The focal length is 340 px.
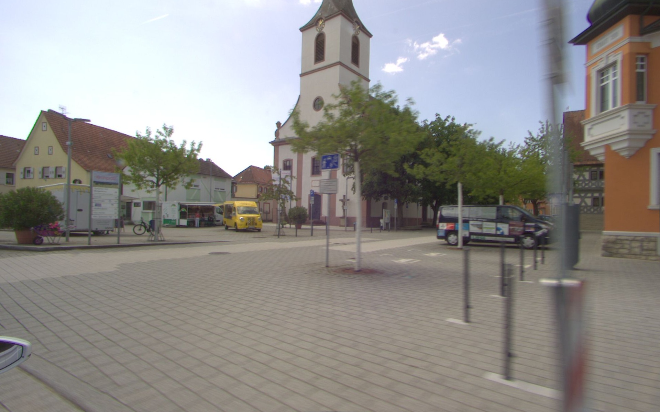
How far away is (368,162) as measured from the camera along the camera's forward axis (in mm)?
9802

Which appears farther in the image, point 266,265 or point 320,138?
point 266,265

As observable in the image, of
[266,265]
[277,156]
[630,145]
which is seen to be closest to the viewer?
[266,265]

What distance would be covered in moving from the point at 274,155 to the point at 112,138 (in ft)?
74.7

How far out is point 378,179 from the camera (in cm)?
3626

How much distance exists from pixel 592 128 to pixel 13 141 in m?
67.8

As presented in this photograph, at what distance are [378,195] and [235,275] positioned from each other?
91.3 feet

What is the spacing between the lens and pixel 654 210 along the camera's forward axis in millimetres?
11460

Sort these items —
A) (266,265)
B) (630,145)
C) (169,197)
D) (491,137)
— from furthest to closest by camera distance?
(169,197) > (491,137) > (630,145) > (266,265)

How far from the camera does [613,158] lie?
40.5 feet

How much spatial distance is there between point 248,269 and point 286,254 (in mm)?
3538

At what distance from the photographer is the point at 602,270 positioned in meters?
9.49

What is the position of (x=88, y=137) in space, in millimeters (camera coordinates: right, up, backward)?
(-31198, 9282, -43460)

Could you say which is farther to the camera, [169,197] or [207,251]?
[169,197]

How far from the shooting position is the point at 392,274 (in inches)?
341

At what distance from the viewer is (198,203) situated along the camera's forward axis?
35095mm

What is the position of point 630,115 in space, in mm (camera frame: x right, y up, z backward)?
(10285, 3192, -11551)

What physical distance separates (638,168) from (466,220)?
650 centimetres

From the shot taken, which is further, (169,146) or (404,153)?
(169,146)

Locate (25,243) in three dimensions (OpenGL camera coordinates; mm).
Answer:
(-11581, -1129, -12838)

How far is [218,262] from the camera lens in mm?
10493

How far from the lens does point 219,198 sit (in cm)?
4295

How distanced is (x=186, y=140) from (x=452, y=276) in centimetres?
1439
